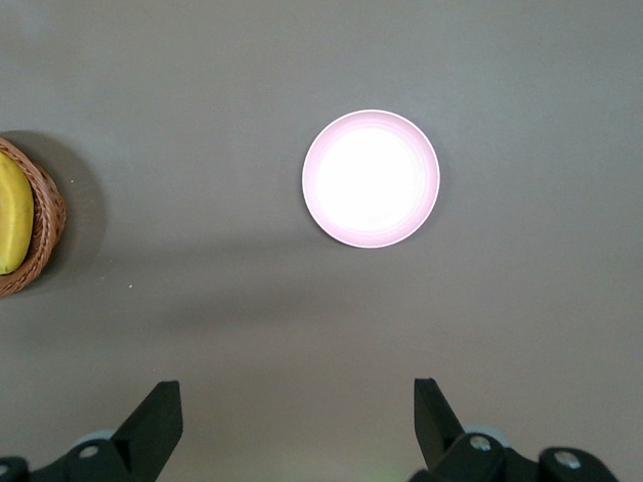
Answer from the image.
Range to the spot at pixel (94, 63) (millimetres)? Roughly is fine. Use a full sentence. Looking through the camera, the spot at pixel (94, 63) is about 581 millimeters away.
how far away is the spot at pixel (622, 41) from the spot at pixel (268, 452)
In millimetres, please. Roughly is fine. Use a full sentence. Taking depth into account, the spot at pixel (268, 452) and the spot at pixel (622, 41) are 824 millimeters apart.
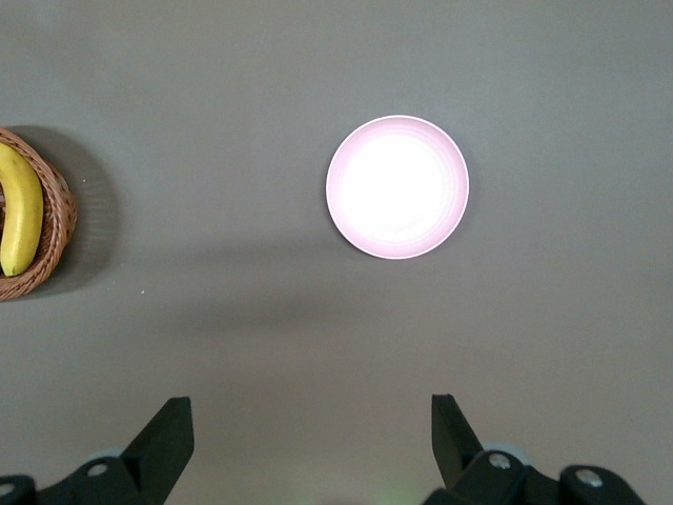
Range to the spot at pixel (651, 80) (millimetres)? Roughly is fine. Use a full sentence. Looking through the camera, the spot at pixel (651, 80) is about 549 millimeters away.
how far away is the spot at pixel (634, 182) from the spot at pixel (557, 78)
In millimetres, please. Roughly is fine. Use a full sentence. Taking depth into account, the spot at pixel (557, 78) and the spot at pixel (634, 182) are 185 millimeters apart.
